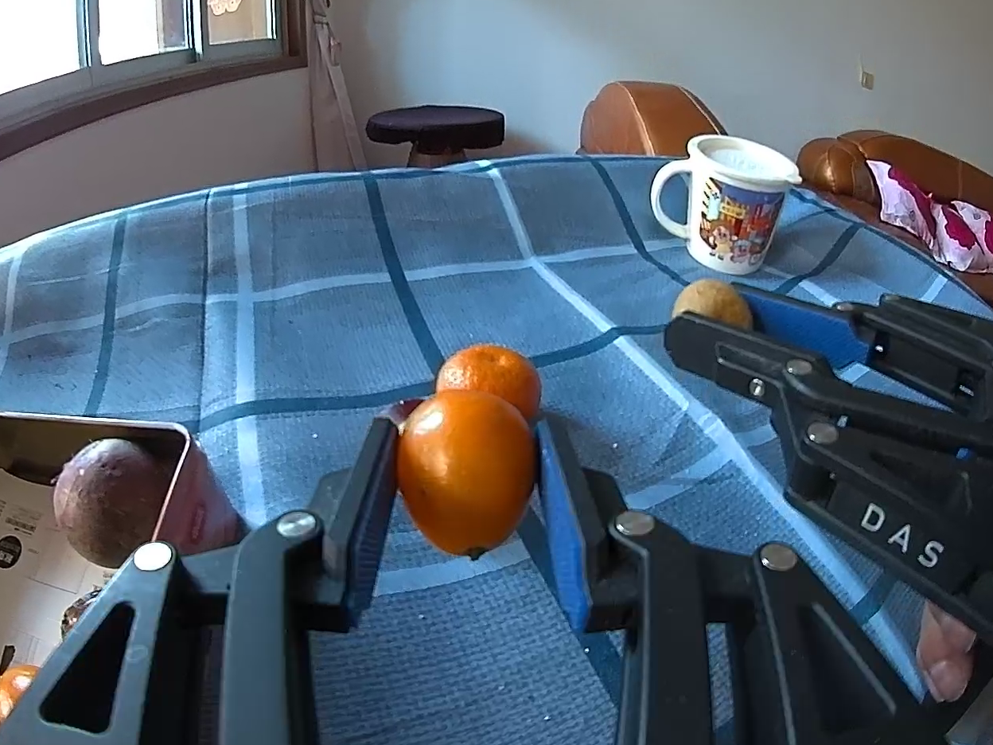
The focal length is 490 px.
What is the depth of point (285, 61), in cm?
183.3
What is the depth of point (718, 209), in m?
0.339
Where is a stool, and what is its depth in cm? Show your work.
Location: (441, 131)
Edges: (367, 136), (504, 136)
Span in the image = 504 − 367 = 137 px
True span ≈ 56.7 cm
Distance from the camera = focal length × true span ÷ span in the image = 490 × 56.7 ÷ 137 = 202.8 cm
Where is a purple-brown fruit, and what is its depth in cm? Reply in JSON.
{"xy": [110, 494], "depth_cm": 12.2}
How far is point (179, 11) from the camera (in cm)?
125.7
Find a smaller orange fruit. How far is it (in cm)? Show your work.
Location: (490, 368)
Edges: (445, 361), (540, 391)
Span in the image = √((540 − 445)² + (391 − 361)²) = 100 px
True span ≈ 4.4 cm
Distance from the camera = focal length × true span ÷ span in the image = 490 × 4.4 ÷ 100 = 21.6 cm
